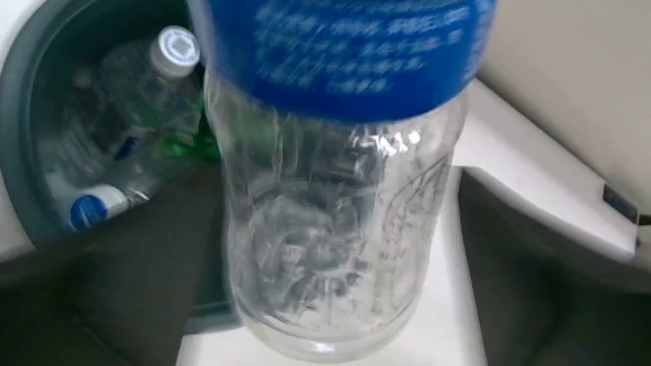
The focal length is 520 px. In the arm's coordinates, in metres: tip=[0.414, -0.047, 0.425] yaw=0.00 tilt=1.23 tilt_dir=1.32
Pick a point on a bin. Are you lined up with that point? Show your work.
Bin: pixel (23, 80)
Going straight down, the gripper lands at: (95, 231)
Error right in the image: about -0.079 m
Error up in the image: about 0.065 m
Image right, in the arm's axes = (cos(yaw), sin(yaw)) = (cos(0.00), sin(0.00)) = (1.000, 0.000)
Image up, in the arm's axes = (-sin(yaw), cos(yaw)) = (0.000, 1.000)
Move = error right * image right + error up * image up = -0.079 * (1.000, 0.000) + 0.065 * (0.000, 1.000) = (-0.079, 0.065) m
Goal = tip + move = (0.414, -0.047) + (-0.079, 0.065) = (0.335, 0.018) m
Length of the move = sqrt((-0.079)^2 + 0.065^2) = 0.102 m
Lined up (within 0.02 m)? 0.102 >= 0.02, so no
